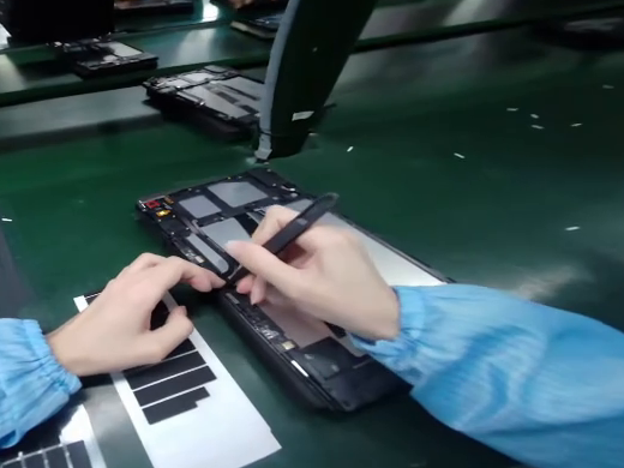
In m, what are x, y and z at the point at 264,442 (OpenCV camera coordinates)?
(-0.026, 0.159, 0.239)

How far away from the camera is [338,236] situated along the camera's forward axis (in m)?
0.255

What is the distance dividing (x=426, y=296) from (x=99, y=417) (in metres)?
0.214

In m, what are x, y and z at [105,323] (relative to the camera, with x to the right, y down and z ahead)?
(-0.112, 0.074, 0.205)

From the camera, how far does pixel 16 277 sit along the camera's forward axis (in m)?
0.248

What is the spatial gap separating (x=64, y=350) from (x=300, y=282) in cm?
15.0

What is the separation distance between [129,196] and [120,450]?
28.2 cm

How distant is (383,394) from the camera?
265 millimetres

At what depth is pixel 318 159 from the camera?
49.1 cm

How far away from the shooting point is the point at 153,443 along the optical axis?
0.212 m

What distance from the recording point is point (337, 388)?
0.257 metres

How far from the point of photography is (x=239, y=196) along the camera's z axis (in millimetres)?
370

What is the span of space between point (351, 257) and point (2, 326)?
0.217m

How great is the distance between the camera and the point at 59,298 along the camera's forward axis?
0.816 feet

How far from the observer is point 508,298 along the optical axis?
28.2cm

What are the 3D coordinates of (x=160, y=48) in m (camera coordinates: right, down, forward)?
(-0.366, -0.691, 0.973)
